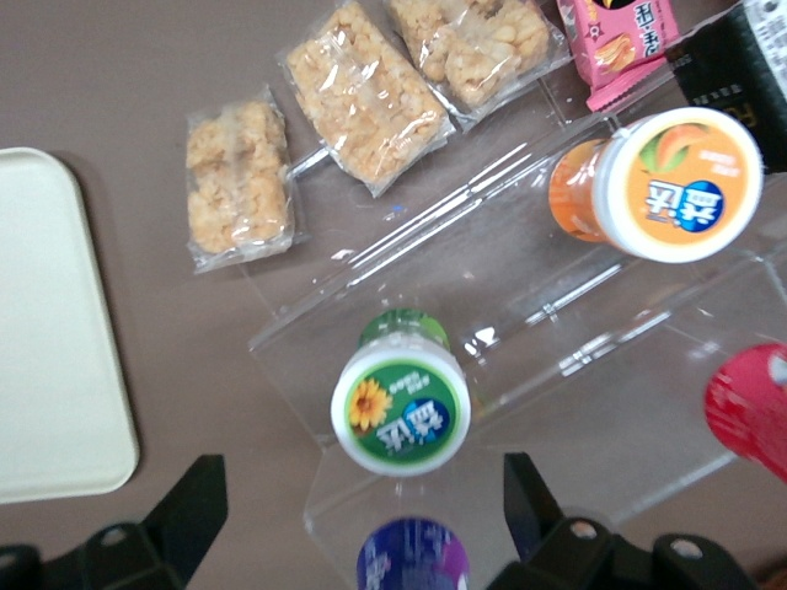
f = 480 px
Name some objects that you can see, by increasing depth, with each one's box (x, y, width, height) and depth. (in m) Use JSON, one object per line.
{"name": "orange gum bottle", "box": [550, 107, 212, 156], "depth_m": 0.166}
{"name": "pink snack package", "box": [558, 0, 121, 111], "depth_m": 0.257}
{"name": "wrapped puffed rice snack", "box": [385, 0, 186, 132], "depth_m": 0.270}
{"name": "wrapped puffed rice snack", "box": [282, 1, 172, 196], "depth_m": 0.290}
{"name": "wrapped puffed rice snack", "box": [186, 88, 110, 185], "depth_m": 0.291}
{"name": "clear plastic display stand", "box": [246, 64, 541, 525], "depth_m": 0.314}
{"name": "white tray", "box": [0, 148, 138, 355], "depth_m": 0.373}

